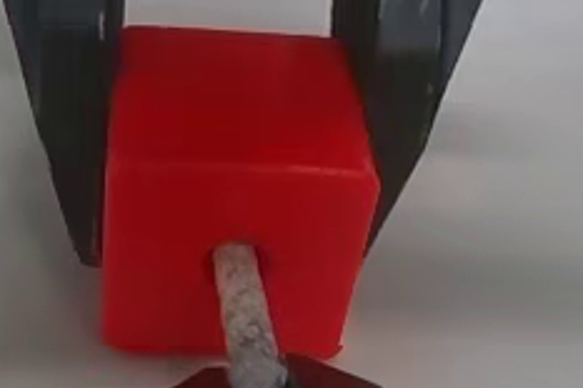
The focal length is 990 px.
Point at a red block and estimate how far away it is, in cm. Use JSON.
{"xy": [236, 141], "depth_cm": 10.3}
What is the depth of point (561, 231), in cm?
14.1
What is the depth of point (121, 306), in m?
0.11
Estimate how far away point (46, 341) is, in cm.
12.2
